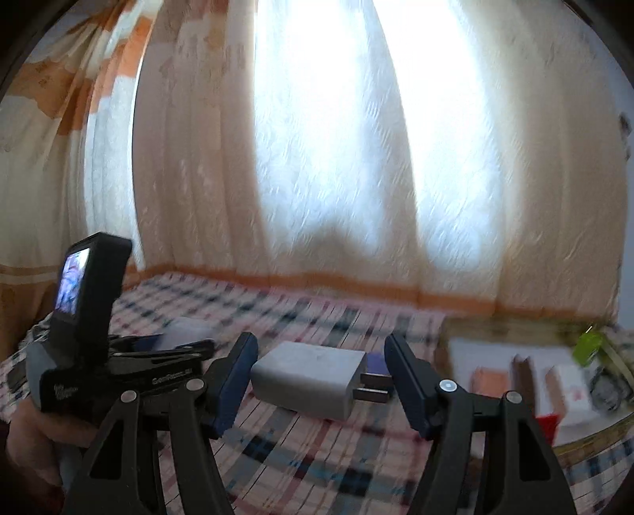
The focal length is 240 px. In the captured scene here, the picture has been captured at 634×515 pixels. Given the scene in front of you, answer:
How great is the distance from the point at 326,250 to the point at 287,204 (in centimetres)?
10.9

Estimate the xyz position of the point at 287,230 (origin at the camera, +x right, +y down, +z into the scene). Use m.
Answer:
(-0.057, -0.074, 0.420)

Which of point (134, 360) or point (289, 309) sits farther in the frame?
point (289, 309)

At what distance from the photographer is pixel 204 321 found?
35.1cm

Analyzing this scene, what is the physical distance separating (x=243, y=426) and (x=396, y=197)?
0.336 meters

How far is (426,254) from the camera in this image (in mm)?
354

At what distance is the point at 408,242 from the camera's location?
35.1 cm

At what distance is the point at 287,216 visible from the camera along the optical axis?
0.410 metres

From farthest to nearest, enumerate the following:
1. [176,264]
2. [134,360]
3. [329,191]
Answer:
[176,264]
[329,191]
[134,360]

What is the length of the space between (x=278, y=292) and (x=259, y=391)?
35.6 cm

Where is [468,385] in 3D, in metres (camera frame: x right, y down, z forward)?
(0.153, 0.116, 0.198)

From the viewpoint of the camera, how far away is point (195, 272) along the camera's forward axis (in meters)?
0.547

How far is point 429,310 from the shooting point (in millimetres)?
362

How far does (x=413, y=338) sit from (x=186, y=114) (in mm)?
620

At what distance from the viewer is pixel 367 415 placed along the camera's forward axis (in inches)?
7.53

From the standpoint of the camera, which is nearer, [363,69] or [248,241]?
[363,69]

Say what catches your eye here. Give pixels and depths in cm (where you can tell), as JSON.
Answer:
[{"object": "grey charger", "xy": [306, 380], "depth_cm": 9.1}, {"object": "gold tray", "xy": [586, 433]}]

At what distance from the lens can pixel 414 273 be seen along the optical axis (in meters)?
0.373
